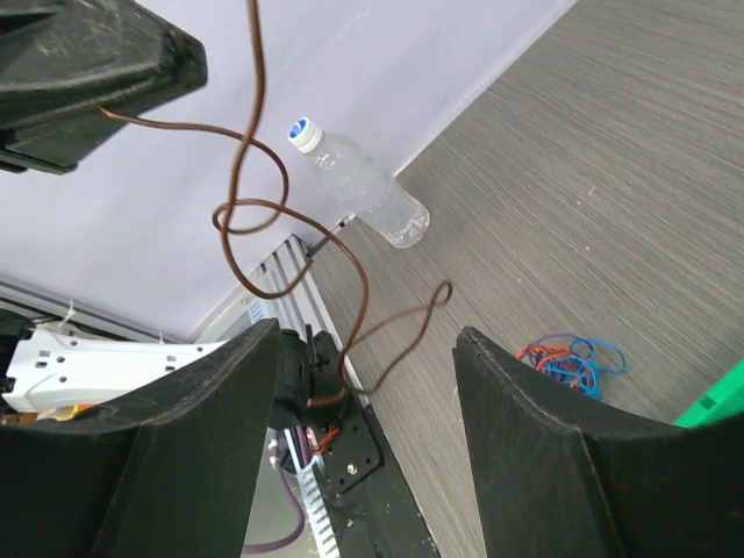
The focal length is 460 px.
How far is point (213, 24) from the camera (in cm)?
52.3
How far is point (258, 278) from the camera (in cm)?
76.4
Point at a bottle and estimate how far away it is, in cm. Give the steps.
Location: (365, 188)
Edges: (339, 200), (374, 163)
Size in pixels = sqrt((374 - 339)^2 + (200 - 163)^2) = 51 px
Physical size: about 5.7 cm
Depth = focal length * physical size / size in pixels = 460 * 5.7 / 51 = 51.4 cm
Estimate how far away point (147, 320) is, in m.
0.757
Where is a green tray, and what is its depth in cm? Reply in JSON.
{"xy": [722, 401], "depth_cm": 27.1}
